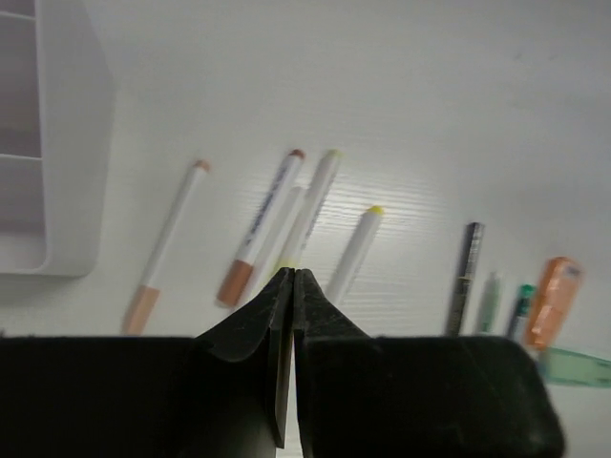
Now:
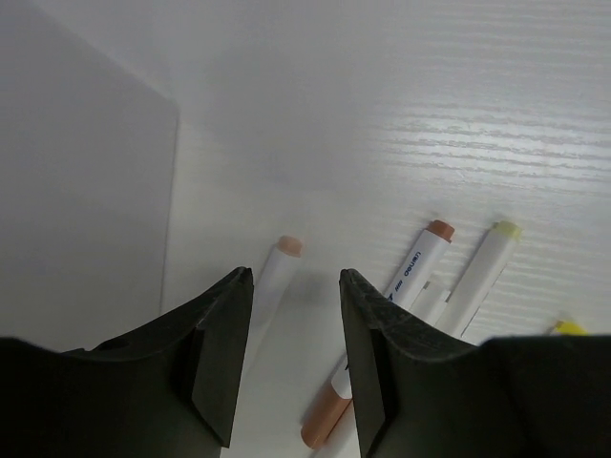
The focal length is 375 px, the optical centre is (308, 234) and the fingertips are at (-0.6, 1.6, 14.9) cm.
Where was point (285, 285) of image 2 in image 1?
[199, 188]
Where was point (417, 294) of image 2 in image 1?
[286, 193]
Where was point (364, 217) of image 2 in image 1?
[249, 147]
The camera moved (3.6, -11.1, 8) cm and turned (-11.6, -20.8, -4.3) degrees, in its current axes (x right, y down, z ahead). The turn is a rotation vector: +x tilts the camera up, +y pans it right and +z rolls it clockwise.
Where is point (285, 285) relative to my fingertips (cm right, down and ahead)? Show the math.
In image 1: (199, 188)
Lens distortion: small
With the camera's turn undone = (199, 188) rotated by (11.6, 20.8, 4.3) degrees = (343, 107)
Shift in y = 107 - 285 = -178 px
Pixels from centre = 107 - 234 = -127 px
Depth = (focal length * move down - pixels from centre * move ahead) / shift = (375 * (-11.1) - (-127) * 8) / (-178) = (-4162.5 - (-1016)) / (-178) = -3146.5 / (-178) = 17.7 cm
Right of the camera = (x - centre x) * depth / focal length = (285 - 308) * 17.7 / 375 = -1.1 cm
Down from the camera = (y - centre y) * depth / focal length = (285 - 234) * 17.7 / 375 = 2.4 cm
Offset = (right, down, depth) - fingertips = (-1.1, 2.4, 17.7) - (-0.6, 1.6, 14.9) = (-0.5, 0.8, 2.8) cm
Is that point where the fingertips would close? no
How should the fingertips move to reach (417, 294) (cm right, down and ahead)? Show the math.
In image 1: (286, 193)
Lens distortion: small
With the camera's turn undone = (286, 193) rotated by (11.6, 20.8, 4.3) degrees = (435, 112)
Shift in y = 112 - 294 = -182 px
Pixels from centre = 112 - 234 = -122 px
Depth = (focal length * move down - pixels from centre * move ahead) / shift = (375 * (-11.1) - (-122) * 8) / (-182) = (-4162.5 - (-976)) / (-182) = -3186.5 / (-182) = 17.5 cm
Right of the camera = (x - centre x) * depth / focal length = (417 - 308) * 17.5 / 375 = 5.1 cm
Down from the camera = (y - centre y) * depth / focal length = (294 - 234) * 17.5 / 375 = 2.8 cm
Offset = (right, down, depth) - fingertips = (5.1, 2.8, 17.5) - (-0.6, 1.6, 14.9) = (5.7, 1.2, 2.6) cm
Is that point where the fingertips would close? no
